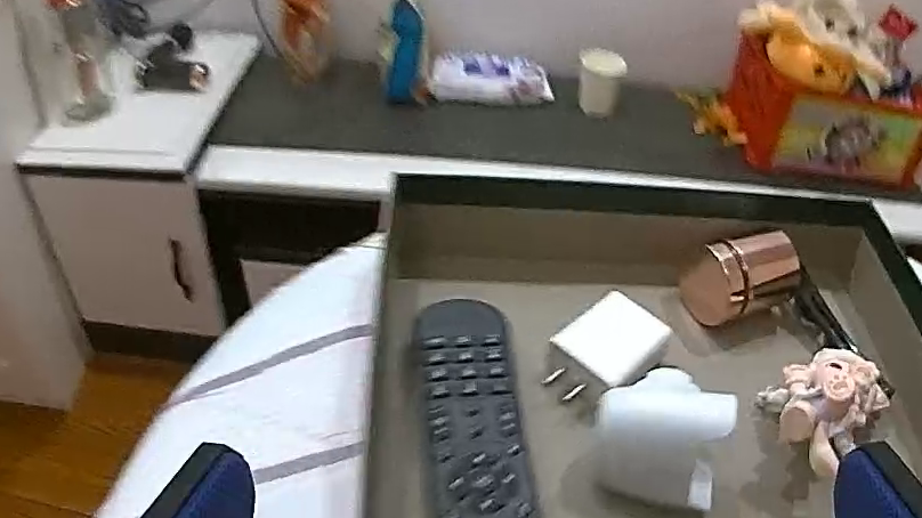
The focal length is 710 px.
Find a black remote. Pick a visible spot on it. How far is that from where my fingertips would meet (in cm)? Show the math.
Where the fingertips would meet: pixel (537, 430), depth ≈ 13.1 cm
Black remote: pixel (482, 448), depth ≈ 28.7 cm
Ahead = object depth - fingertip depth = 28.7 - 13.1 = 15.6 cm
Right of the fingertips ≈ -2.3 cm
Down from the fingertips ≈ 5.0 cm
Total distance = √(ahead² + right² + down²) = √(15.6² + (-2.3)² + 5.0²) = 16.5 cm
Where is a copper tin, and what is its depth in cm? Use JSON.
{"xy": [738, 275], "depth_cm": 35.3}
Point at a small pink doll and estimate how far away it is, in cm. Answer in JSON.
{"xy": [830, 391], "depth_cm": 27.7}
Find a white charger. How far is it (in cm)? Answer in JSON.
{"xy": [613, 346], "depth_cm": 32.8}
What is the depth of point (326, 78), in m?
1.122
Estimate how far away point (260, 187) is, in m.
0.908
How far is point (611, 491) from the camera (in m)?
0.295
